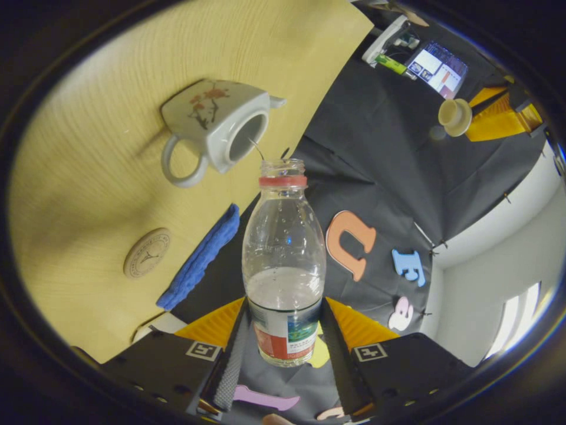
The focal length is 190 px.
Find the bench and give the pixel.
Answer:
(104, 195)

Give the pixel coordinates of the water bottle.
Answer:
(282, 260)

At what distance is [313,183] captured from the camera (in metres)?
0.925

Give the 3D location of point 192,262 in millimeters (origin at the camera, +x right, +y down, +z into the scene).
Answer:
(-203, 125, 377)

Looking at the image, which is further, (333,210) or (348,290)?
(333,210)

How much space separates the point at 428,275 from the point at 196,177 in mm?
1713

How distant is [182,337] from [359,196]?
1.108 meters

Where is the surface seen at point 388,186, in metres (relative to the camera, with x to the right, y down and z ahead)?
(0.679, -0.198, 1.085)

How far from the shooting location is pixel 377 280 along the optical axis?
2.819 ft

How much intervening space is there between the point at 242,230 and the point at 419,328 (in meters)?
1.452

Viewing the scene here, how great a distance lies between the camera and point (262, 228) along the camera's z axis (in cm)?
10.8

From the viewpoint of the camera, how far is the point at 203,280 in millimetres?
570

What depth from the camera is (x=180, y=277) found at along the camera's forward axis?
0.354m

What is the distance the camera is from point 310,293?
4.20 inches

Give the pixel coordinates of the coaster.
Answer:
(147,261)

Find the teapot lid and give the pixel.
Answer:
(453, 115)

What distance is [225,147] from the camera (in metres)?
0.094

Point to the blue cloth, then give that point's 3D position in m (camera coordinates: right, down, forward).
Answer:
[198,260], at (-0.190, 0.119, 0.383)

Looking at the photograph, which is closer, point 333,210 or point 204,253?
point 204,253

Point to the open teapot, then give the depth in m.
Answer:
[216, 124], 0.076 m

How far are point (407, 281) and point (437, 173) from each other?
828 mm

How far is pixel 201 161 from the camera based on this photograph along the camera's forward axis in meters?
0.096

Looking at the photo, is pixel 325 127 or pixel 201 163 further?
pixel 325 127
